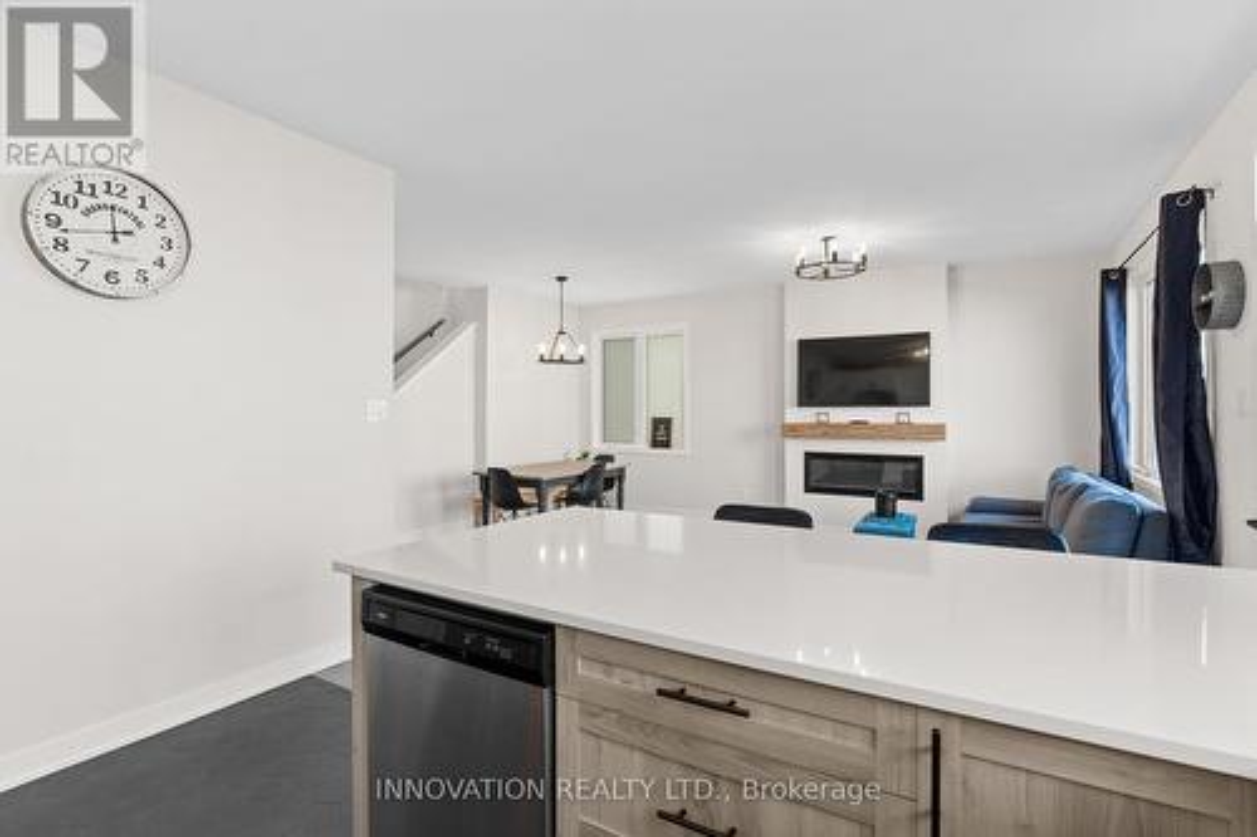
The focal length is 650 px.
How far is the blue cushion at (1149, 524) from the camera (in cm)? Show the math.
Edge pixels: (1152, 500), (1145, 560)
Physical size ≈ 29.2 cm
Apparent size = √((1152 − 1145)² + (560 − 500)²) = 60 px
Depth = focal length × physical size / apparent size = 650 × 29.2 / 60 = 316.3 cm
